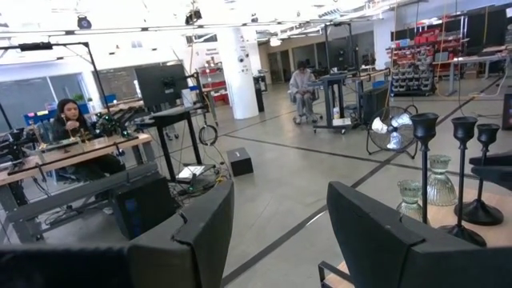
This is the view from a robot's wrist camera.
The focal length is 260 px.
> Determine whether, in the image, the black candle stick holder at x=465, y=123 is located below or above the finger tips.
Above
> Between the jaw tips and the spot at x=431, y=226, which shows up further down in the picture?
The spot at x=431, y=226
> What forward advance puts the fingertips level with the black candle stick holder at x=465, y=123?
10.0in
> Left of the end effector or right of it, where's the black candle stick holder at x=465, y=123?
Right
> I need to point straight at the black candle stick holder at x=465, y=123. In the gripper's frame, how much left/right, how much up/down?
Right by 11.0in / down by 1.5in
